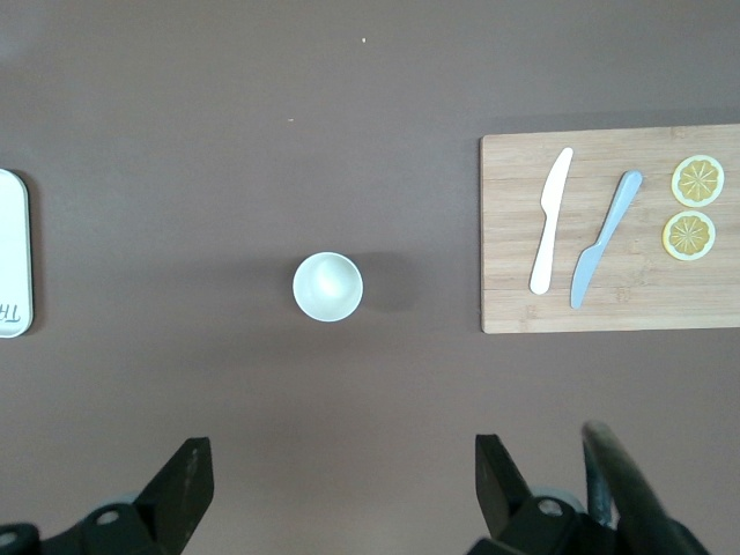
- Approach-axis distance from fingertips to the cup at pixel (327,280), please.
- roughly 0.399 m
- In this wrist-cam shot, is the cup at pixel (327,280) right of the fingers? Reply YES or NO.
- NO
